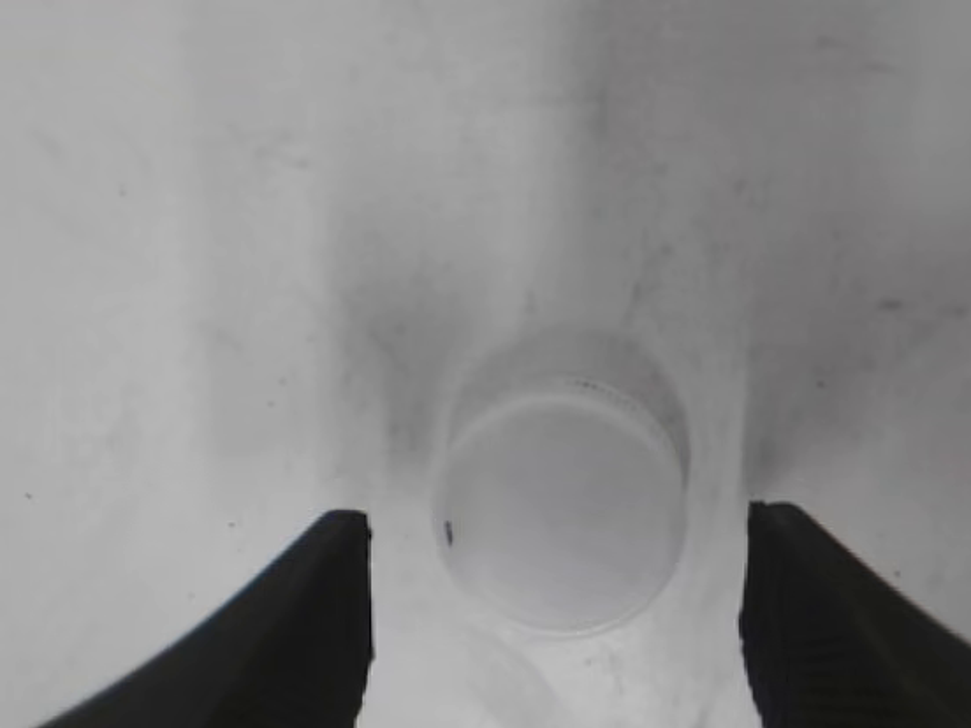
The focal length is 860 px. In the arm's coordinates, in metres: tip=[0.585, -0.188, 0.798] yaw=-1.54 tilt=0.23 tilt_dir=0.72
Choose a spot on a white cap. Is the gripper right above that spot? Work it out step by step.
White cap: at (558, 512)
Where the gripper would land: (573, 518)
Gap right in the image: about -0.002 m
Gap up in the image: about 0.001 m
Image right, in the arm's axes = (cos(yaw), sin(yaw)) = (cos(-1.54), sin(-1.54)) = (0.031, -1.000)
Image up, in the arm's axes = (-sin(yaw), cos(yaw)) = (1.000, 0.031)
Move = gap right * image right + gap up * image up = -0.002 * (0.031, -1.000) + 0.001 * (1.000, 0.031) = (0.001, 0.002) m
Goal = tip + move = (0.585, -0.188) + (0.001, 0.002) = (0.586, -0.186) m
Length of the move = sqrt(0.001^2 + 0.002^2) = 0.002 m
Lined up (within 0.02 m)? 0.002 < 0.02, so yes
